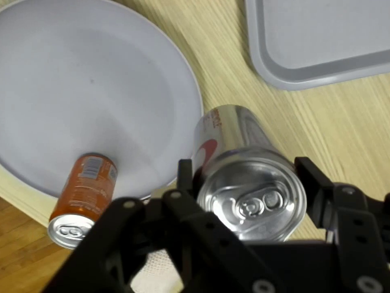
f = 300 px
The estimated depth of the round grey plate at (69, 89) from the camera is 13.0 inches.
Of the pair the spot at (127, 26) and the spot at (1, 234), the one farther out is the spot at (1, 234).
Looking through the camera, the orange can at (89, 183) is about 13.0 inches away.
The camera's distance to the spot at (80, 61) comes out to 12.4 inches.
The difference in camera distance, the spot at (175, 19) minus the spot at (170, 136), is -2.6 inches.
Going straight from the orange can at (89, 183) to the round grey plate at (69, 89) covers 4.2 inches.
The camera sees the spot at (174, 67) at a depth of 12.6 inches.
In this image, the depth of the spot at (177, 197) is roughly 4.6 inches.
